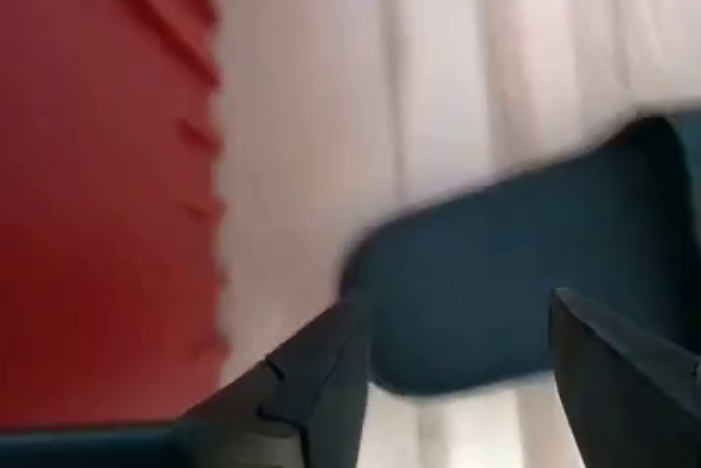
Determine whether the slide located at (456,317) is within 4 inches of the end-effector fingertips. no
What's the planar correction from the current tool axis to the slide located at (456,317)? right 0.4 inches, down 2.7 inches
